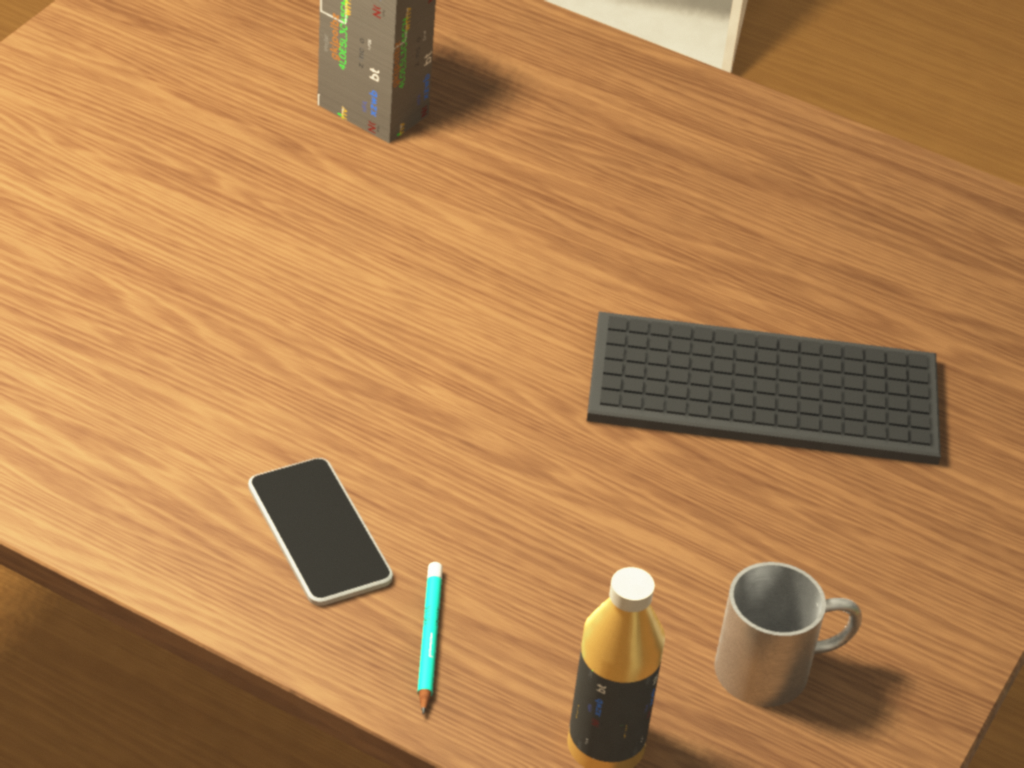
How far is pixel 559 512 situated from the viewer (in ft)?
6.404

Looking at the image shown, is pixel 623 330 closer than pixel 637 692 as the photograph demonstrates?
No

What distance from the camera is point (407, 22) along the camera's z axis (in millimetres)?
2204

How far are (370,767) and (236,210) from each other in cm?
80.6

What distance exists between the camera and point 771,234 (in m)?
2.230

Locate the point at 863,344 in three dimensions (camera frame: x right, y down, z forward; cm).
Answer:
(31.1, -3.5, 210.8)

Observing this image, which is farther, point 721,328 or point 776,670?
point 721,328

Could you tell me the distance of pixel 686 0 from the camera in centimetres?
386.0

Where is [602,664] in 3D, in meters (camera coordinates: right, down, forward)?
(0.064, 0.198, 1.683)

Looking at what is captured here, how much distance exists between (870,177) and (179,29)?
2.308 ft

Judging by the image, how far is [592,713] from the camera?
1723 millimetres

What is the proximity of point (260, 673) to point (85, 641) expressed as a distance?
3.516 feet

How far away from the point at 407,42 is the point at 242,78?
0.678ft

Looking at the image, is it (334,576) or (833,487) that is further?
(833,487)

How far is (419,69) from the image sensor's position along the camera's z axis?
2.264 meters

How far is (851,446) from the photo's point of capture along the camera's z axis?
2018mm

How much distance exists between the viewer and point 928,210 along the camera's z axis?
2.273m
